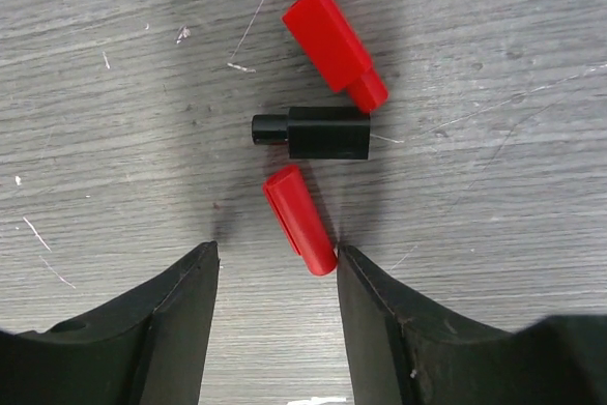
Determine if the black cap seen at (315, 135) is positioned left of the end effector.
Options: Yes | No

No

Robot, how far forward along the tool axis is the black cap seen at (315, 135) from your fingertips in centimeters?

0.5 centimetres.

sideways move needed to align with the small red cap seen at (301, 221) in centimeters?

Right by 0.9 centimetres.

